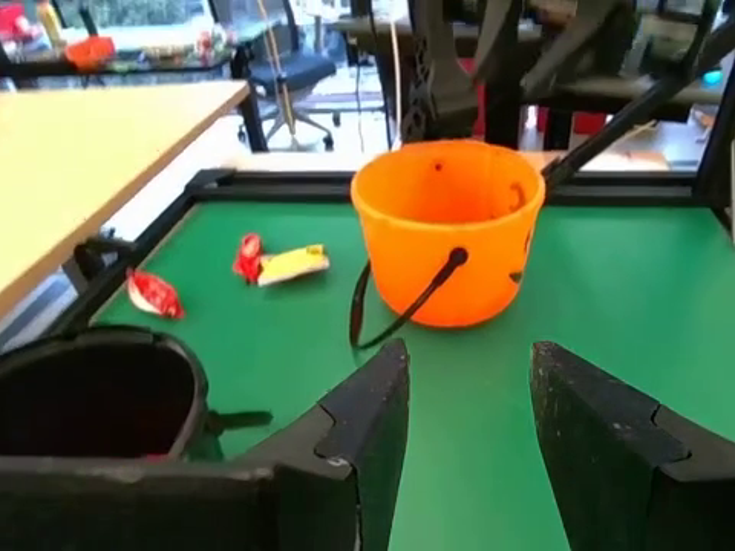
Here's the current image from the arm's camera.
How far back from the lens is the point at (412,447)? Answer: 15.3 inches
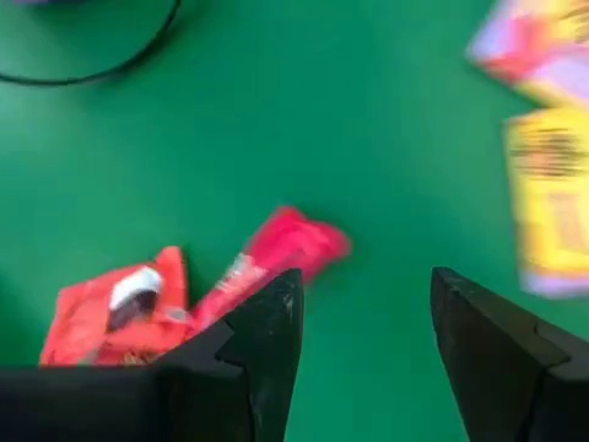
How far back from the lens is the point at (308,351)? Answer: 7.5 inches
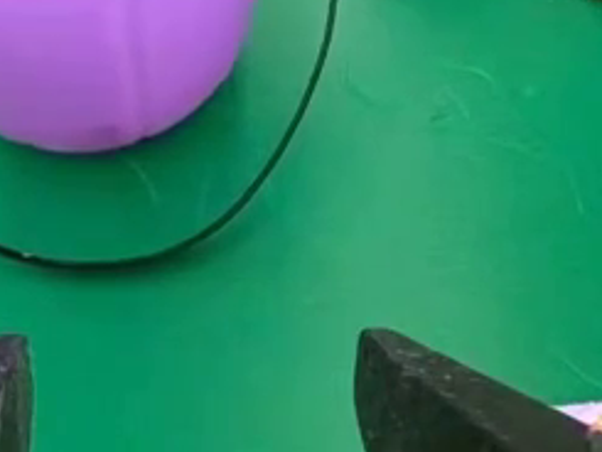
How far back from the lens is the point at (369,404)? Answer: 4.1 inches
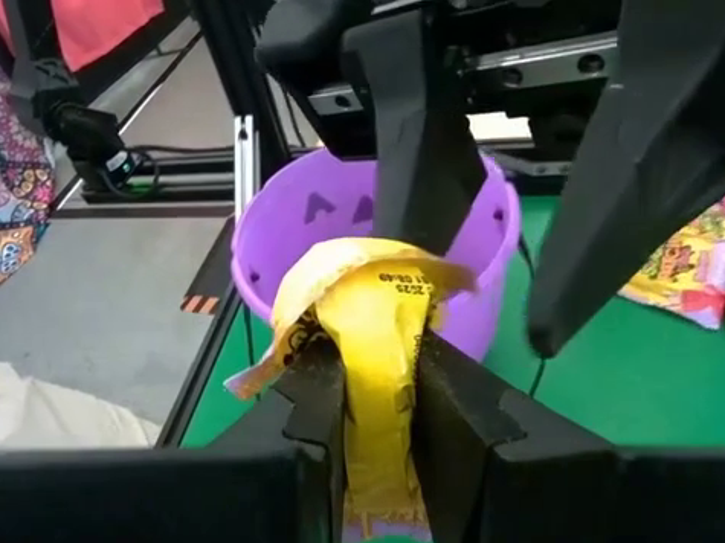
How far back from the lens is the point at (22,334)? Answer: 65.6 inches
